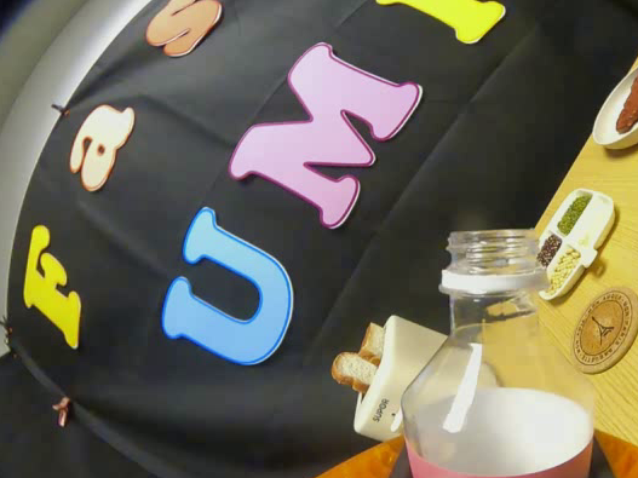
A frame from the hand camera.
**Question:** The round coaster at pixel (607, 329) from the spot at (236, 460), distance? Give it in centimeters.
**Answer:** ~85.2 cm

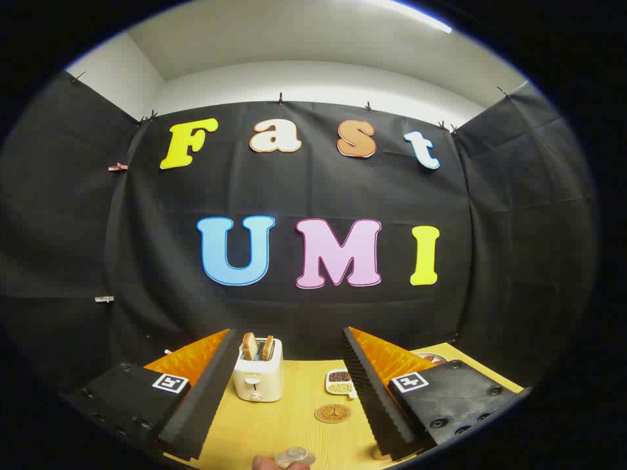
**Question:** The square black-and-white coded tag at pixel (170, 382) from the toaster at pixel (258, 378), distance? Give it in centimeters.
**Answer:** ~43.4 cm

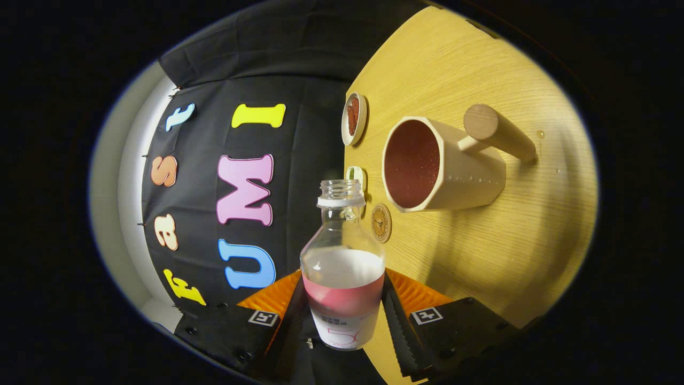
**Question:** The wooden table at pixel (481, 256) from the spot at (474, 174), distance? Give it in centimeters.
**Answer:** ~13.3 cm

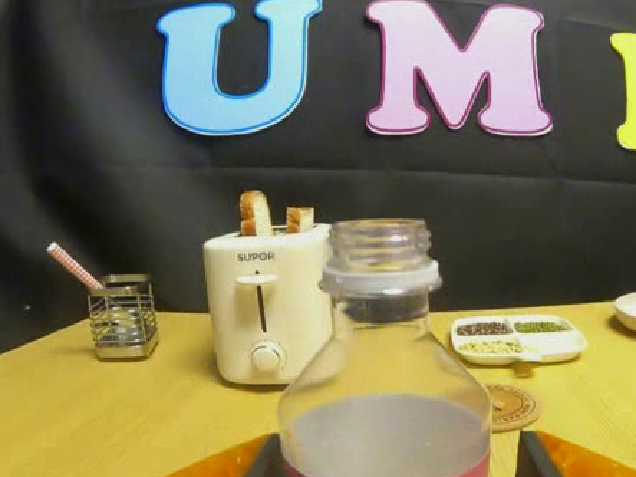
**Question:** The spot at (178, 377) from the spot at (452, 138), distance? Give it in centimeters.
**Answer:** ~57.7 cm

